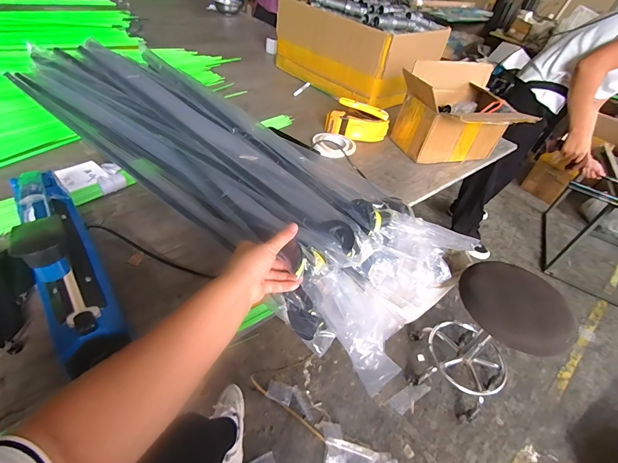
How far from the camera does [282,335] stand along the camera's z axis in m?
1.256

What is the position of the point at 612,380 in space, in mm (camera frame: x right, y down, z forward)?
(1147, 565, 1241)

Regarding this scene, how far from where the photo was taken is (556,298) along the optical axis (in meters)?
0.864

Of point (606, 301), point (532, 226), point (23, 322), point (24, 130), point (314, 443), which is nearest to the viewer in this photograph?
point (23, 322)

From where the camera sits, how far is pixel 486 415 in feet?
3.736

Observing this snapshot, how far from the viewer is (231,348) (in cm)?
115.4

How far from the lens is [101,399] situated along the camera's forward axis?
0.267 m

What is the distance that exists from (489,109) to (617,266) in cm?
155.1

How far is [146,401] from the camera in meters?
0.291

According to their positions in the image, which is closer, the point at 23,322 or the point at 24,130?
the point at 23,322

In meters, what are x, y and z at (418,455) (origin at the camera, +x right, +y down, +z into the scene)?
(0.343, 0.701, 1.027)

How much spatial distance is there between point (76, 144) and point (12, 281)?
0.383m

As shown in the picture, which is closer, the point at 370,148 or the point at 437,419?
the point at 370,148

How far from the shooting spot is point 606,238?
1886mm

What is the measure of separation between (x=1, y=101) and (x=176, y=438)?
2.668 ft

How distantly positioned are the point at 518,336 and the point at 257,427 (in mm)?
810

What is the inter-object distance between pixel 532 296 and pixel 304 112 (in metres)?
0.823

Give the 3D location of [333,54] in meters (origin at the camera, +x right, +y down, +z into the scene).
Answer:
(0.076, -0.551, 1.024)

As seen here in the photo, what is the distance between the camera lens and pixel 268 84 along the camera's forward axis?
1093 mm

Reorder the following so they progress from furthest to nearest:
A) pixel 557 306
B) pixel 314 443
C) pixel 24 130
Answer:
pixel 314 443
pixel 557 306
pixel 24 130

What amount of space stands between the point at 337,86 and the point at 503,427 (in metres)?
1.270

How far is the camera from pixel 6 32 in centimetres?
104.3
